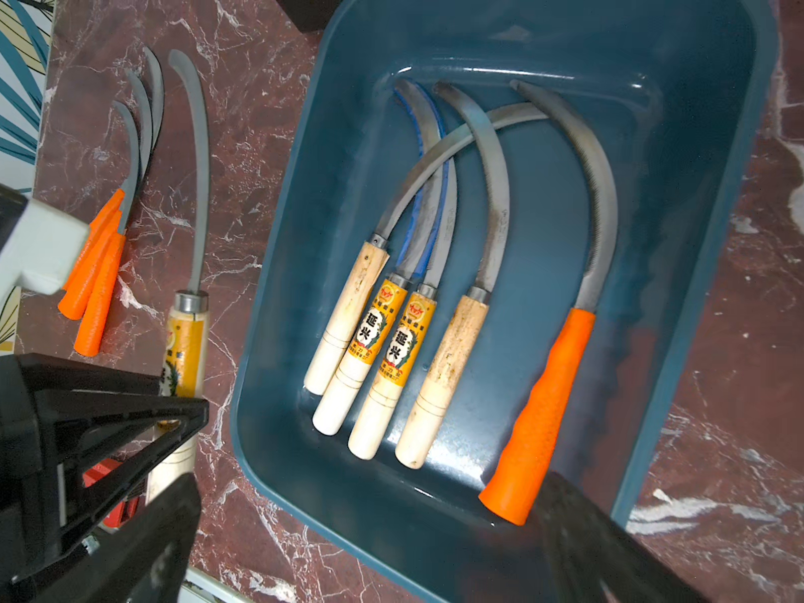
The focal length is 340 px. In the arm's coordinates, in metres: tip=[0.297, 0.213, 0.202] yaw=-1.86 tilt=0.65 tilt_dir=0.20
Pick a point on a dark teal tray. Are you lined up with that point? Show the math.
Dark teal tray: pixel (661, 70)
Where the gripper would land if lowered vertically: (443, 395)
Error right in the image ≈ 0.140 m
Error up in the image ≈ 0.197 m
Image right, in the arm's axes = (cos(yaw), sin(yaw)) = (cos(-1.86), sin(-1.86)) = (-0.285, -0.958)
Image up, in the arm's axes = (-sin(yaw), cos(yaw)) = (0.958, -0.285)
Move = error right × image right + error up × image up = 0.140 × (-0.285, -0.958) + 0.197 × (0.958, -0.285) = (0.149, -0.190) m
New position = tip + move = (0.297, 0.213) + (0.149, -0.190) = (0.446, 0.023) m
Length of the move = √(0.149² + (-0.190)²) = 0.241 m
Lined up (within 0.02 m)? 0.241 ≥ 0.02, so no
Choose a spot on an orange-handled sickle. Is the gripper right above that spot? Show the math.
Orange-handled sickle: pixel (510, 493)
Where the gripper would land if lowered vertically: (443, 395)
Error right in the image ≈ 0.043 m
Error up in the image ≈ -0.060 m
Image right, in the arm's axes = (cos(yaw), sin(yaw)) = (cos(-1.86), sin(-1.86)) = (-0.285, -0.958)
Image up, in the arm's axes = (-sin(yaw), cos(yaw)) = (0.958, -0.285)
Move = error right × image right + error up × image up = 0.043 × (-0.285, -0.958) + (-0.060) × (0.958, -0.285) = (-0.070, -0.024) m
New position = tip + move = (0.297, 0.213) + (-0.070, -0.024) = (0.227, 0.189) m
Length of the move = √((-0.070)² + (-0.024)²) = 0.074 m
Lined up (within 0.02 m)? 0.074 ≥ 0.02, so no
